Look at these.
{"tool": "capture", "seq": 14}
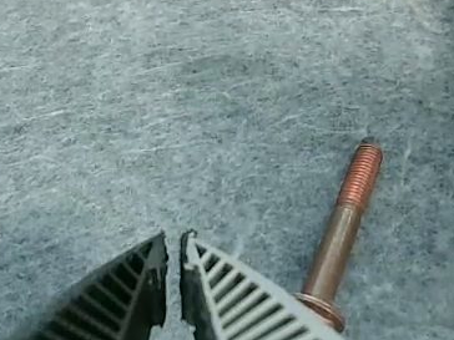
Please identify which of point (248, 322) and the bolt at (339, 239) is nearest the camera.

point (248, 322)

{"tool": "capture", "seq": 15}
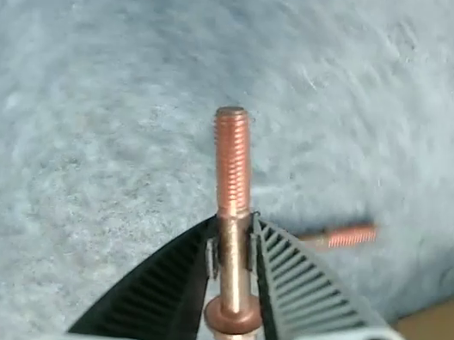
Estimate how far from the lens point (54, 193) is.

6.1 inches

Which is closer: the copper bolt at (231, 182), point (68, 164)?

the copper bolt at (231, 182)

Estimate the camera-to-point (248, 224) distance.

4.8 inches

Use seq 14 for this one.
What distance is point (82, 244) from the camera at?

7.1 inches

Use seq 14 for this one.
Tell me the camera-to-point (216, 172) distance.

7.7 inches

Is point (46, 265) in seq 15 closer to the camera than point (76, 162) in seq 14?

yes

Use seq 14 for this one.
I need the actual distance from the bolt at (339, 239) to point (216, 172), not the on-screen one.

1.9 inches

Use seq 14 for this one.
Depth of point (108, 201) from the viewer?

7.4 inches

